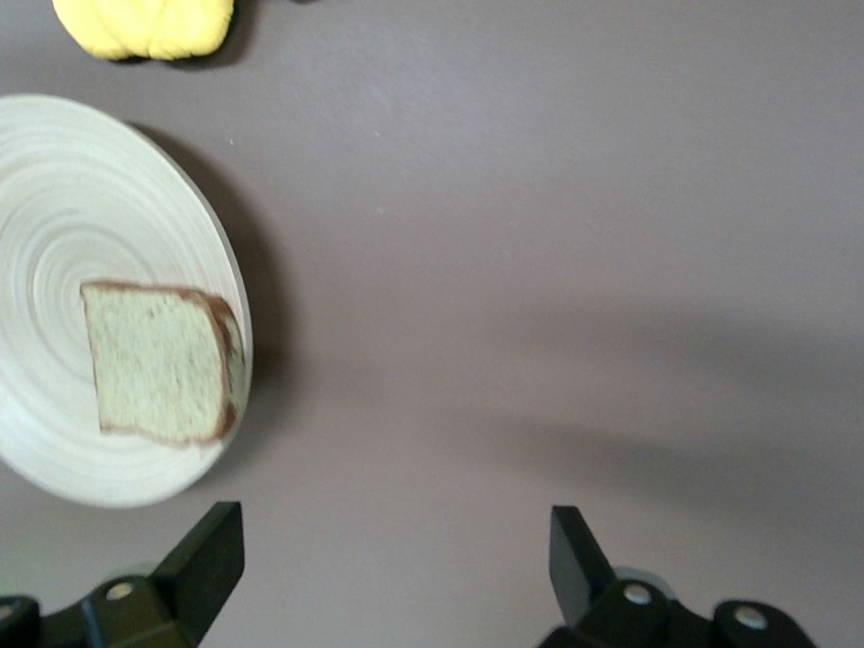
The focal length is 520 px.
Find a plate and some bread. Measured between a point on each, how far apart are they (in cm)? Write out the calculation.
Plate: at (97, 205), depth ≈ 37.2 cm
Bread: at (166, 344), depth ≈ 34.8 cm
Gap in the image plane ≈ 11.7 cm
Depth gap = 37.2 - 34.8 = 2.4 cm
Total distance = √(gap in the image plane² + depth gap²) = √(11.7² + 2.4²) = 11.9 cm
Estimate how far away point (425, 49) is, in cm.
31.2
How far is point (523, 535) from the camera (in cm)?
36.5
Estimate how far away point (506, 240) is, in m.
0.325
